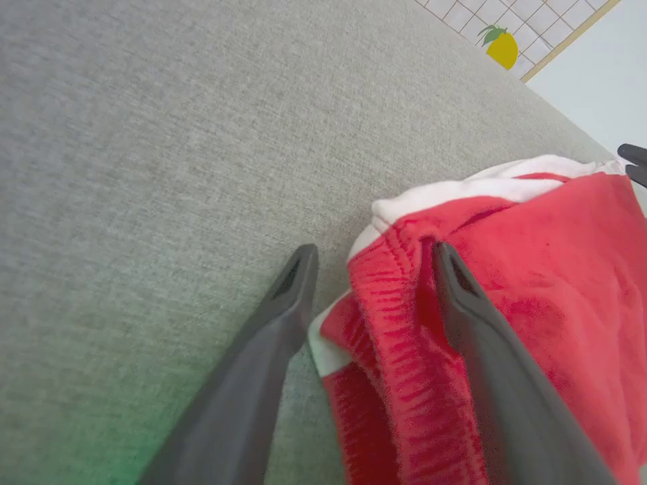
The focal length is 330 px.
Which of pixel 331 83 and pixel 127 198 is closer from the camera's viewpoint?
pixel 127 198

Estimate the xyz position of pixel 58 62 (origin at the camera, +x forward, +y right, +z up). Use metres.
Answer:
(0.103, -0.080, 0.054)

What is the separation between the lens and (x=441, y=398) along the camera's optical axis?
3.57 inches

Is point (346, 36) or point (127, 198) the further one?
point (346, 36)

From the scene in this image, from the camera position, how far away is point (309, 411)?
0.316ft

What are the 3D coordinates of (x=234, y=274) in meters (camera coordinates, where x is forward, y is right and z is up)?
(0.101, -0.026, -0.009)

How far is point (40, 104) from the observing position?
0.317 ft

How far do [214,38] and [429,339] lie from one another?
0.14m

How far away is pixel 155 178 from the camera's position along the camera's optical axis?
0.10 meters

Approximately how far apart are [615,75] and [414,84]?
105.8 cm

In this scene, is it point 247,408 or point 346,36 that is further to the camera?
point 346,36

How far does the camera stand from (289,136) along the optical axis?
0.415 ft

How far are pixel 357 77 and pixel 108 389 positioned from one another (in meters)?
0.15

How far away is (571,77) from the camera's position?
0.84m

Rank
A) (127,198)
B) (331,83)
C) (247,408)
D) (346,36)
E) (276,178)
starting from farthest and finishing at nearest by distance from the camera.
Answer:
(346,36)
(331,83)
(276,178)
(127,198)
(247,408)

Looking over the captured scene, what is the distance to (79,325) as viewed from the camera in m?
0.08

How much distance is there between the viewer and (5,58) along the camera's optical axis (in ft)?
0.32

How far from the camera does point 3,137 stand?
3.55 inches

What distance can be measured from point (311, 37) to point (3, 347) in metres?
0.16

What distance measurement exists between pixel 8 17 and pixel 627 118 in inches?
52.84

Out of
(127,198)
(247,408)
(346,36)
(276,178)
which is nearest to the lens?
(247,408)

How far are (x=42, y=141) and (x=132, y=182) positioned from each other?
0.02 meters

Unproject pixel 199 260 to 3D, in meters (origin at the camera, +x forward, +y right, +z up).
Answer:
(0.099, -0.035, -0.005)
